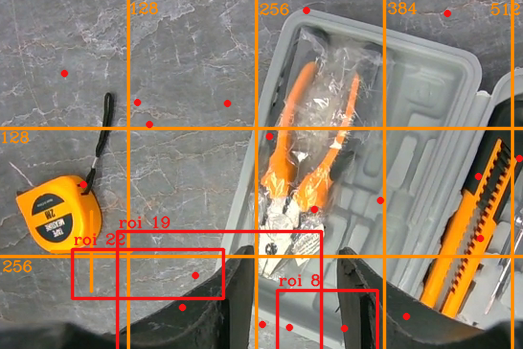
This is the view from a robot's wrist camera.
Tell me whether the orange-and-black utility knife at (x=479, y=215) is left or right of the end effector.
right

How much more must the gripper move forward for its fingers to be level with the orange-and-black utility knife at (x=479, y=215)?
6.0 cm

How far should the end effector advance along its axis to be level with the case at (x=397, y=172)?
8.4 cm

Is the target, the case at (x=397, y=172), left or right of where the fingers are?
right

